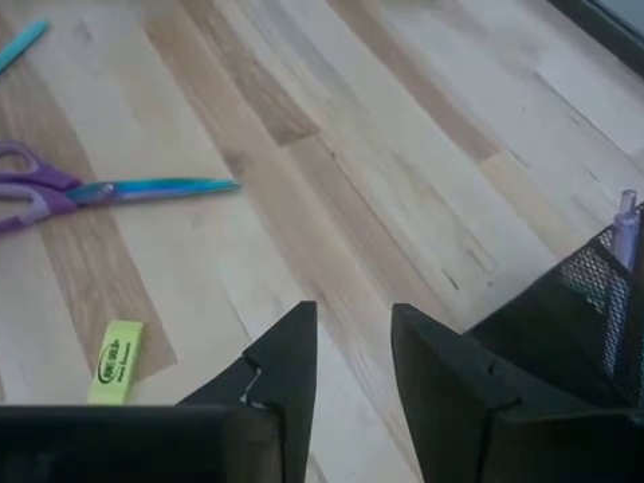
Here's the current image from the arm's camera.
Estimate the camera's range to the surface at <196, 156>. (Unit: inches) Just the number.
13.0
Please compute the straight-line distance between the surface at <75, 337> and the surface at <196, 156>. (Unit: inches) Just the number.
6.0
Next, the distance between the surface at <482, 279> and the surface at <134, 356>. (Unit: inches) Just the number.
9.1
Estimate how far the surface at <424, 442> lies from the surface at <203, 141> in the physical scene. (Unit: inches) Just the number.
11.8
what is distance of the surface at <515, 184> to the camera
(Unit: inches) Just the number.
13.8
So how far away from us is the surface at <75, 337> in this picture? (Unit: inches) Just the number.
10.1
